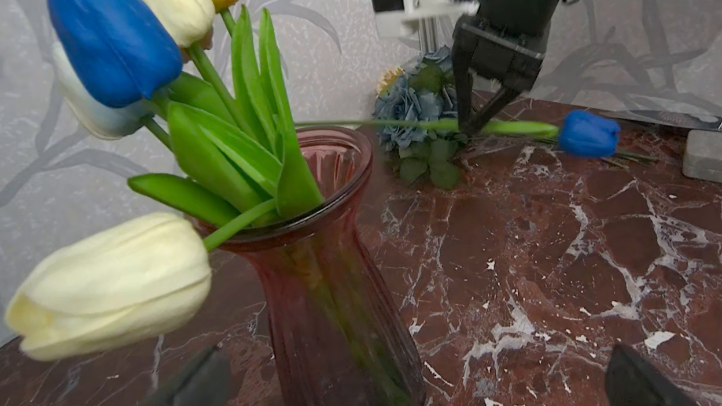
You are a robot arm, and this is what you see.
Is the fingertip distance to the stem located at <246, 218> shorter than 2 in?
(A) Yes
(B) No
B
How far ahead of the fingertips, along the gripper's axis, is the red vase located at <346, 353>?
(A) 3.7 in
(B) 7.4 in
A
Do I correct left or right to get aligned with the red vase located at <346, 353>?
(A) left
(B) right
A
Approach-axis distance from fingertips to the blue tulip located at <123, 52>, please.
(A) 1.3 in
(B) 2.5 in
B
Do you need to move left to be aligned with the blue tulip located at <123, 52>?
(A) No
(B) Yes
B
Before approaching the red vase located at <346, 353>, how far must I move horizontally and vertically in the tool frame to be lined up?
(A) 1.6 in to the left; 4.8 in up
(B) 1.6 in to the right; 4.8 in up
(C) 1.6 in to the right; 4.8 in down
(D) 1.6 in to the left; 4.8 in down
D
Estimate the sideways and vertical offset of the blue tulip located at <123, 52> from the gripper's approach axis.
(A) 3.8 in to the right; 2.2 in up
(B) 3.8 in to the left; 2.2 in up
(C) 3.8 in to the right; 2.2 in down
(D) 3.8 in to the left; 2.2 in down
B
